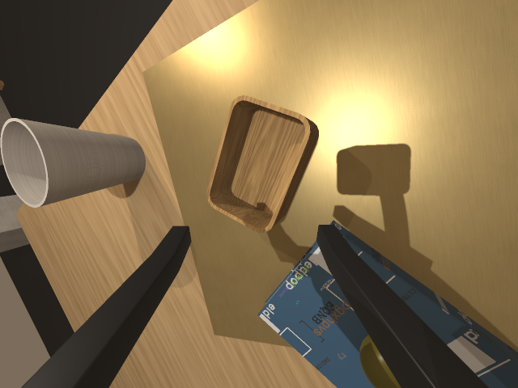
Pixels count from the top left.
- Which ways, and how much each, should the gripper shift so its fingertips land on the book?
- 8.3cm to the right, then 14.1cm down, then 3.0cm forward
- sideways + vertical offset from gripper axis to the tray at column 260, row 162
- 0.7cm to the right, then 0.4cm up
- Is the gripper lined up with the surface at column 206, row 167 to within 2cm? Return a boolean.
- false
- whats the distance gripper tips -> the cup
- 21.6cm
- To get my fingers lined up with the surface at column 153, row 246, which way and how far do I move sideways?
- 15.8cm to the left
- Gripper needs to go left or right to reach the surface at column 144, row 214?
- left
